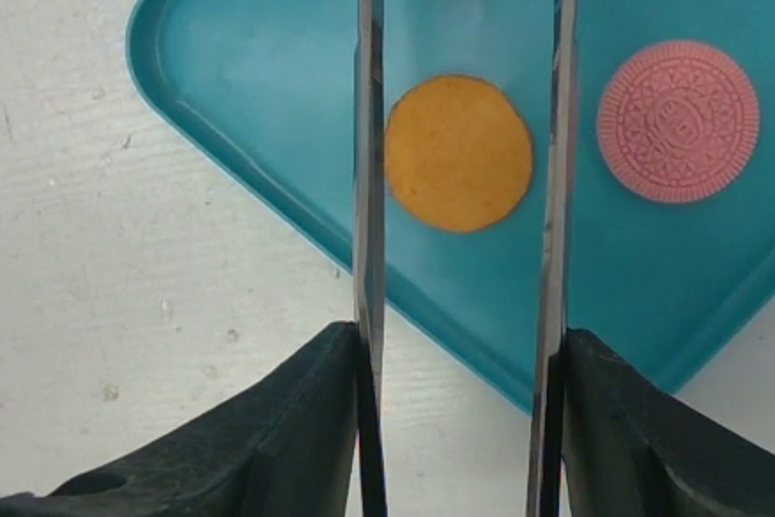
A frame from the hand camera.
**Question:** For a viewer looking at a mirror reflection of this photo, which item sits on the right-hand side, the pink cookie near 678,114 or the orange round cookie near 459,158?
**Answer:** the orange round cookie

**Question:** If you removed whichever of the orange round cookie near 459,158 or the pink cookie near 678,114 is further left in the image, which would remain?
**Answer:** the pink cookie

